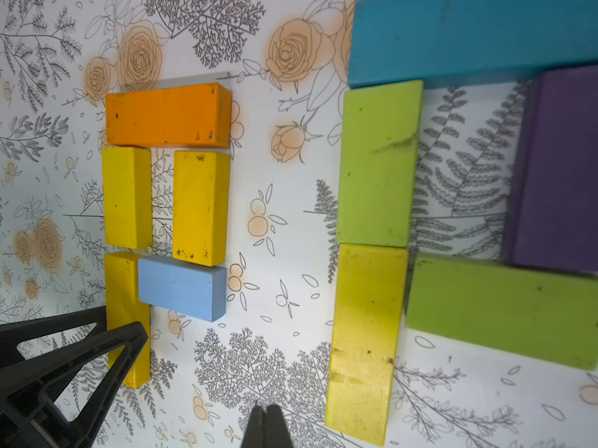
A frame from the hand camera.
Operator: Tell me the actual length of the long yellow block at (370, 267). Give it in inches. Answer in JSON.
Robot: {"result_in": 3.5}
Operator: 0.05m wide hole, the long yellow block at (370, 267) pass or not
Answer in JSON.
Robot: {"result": true}
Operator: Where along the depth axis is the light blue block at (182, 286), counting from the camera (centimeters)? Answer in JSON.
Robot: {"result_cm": 17.6}
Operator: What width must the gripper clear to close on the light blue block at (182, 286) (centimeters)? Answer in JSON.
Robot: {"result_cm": 3.1}
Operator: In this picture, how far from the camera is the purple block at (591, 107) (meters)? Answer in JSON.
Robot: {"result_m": 0.090}
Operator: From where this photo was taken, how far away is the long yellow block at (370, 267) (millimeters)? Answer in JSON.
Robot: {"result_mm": 126}
